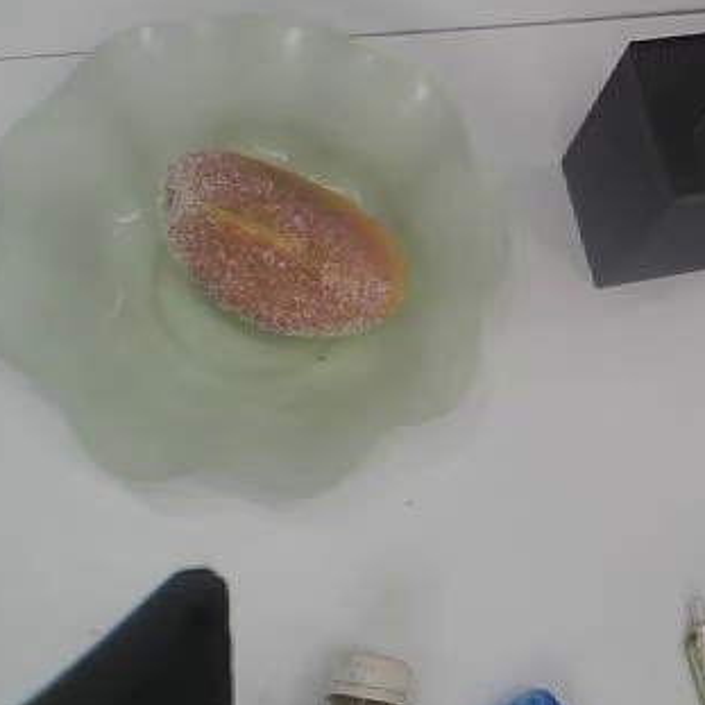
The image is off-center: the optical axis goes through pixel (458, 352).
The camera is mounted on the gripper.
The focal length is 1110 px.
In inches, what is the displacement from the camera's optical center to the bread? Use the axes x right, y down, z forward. (-2.9, -1.6, 18.2)
